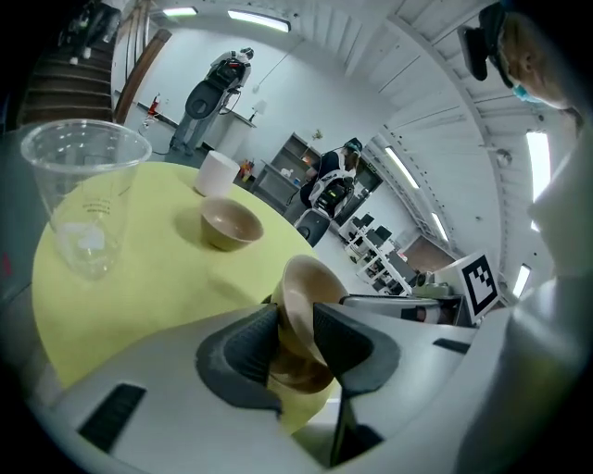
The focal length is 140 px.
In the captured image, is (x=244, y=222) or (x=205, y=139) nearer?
(x=244, y=222)

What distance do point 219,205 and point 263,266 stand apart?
140 mm

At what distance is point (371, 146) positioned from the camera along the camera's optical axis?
3.02m

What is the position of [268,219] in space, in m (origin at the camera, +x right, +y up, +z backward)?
(-0.087, 0.056, -0.430)

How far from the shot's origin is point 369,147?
10.212ft

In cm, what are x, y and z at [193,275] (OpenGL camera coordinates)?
(-12.4, -4.6, -14.4)

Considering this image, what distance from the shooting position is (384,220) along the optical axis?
433.7cm

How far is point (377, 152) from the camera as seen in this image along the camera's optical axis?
9.948 feet

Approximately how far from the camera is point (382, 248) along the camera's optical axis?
9.678 feet

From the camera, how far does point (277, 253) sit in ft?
1.05

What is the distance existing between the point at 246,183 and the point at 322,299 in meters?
2.09

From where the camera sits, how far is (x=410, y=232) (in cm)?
448.4

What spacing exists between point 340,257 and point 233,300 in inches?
128.74

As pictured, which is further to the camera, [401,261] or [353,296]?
[401,261]

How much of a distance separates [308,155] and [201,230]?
6.893ft

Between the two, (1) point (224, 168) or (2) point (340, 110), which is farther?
(2) point (340, 110)

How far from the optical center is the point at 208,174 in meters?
0.26

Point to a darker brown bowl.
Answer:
(301, 370)
